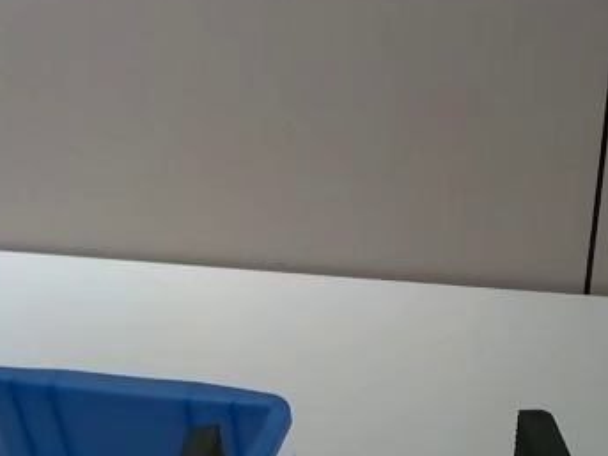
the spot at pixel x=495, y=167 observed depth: 515 mm
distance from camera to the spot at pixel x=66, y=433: 363 mm
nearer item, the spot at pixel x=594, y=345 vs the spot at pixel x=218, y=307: the spot at pixel x=594, y=345
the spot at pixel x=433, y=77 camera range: 502 mm
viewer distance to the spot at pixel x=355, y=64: 516 mm
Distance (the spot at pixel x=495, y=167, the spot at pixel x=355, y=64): 128 mm
